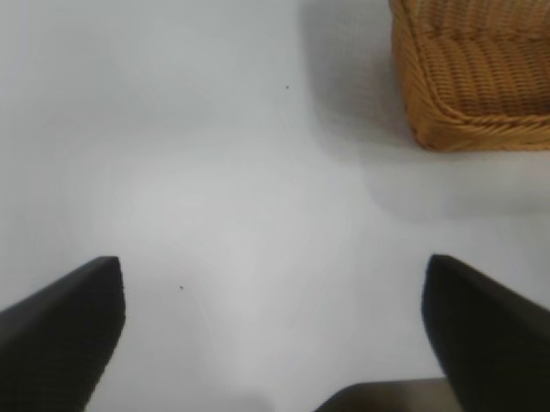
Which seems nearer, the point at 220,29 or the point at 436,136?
the point at 436,136

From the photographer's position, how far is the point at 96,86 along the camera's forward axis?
41.8cm

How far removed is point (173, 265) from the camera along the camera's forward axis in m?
0.358

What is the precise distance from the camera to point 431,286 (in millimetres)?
120

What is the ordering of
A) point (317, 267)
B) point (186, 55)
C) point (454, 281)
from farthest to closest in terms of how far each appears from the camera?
point (186, 55), point (317, 267), point (454, 281)

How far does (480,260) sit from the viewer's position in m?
0.384

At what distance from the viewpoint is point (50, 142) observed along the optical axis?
0.391m

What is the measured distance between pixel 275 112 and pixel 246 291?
0.172 meters

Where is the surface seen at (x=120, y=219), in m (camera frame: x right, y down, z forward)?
(-0.132, 0.021, 0.370)

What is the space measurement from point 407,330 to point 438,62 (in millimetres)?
264

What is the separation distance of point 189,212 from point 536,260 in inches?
11.92

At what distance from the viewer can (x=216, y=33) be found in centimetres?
45.6

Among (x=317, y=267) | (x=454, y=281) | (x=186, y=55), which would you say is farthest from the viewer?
(x=186, y=55)

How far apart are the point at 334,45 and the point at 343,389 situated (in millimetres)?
329

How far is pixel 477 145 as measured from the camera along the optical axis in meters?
0.384

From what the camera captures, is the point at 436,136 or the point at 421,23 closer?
the point at 436,136

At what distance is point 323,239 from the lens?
378mm

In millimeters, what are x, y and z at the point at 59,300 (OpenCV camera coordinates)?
(-45, 22, 92)

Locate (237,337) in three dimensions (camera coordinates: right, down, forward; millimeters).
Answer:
(-32, 110, 340)

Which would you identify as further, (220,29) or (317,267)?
(220,29)

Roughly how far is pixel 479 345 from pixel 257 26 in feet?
1.406

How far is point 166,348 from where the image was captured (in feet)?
1.092

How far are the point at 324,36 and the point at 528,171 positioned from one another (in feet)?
0.791
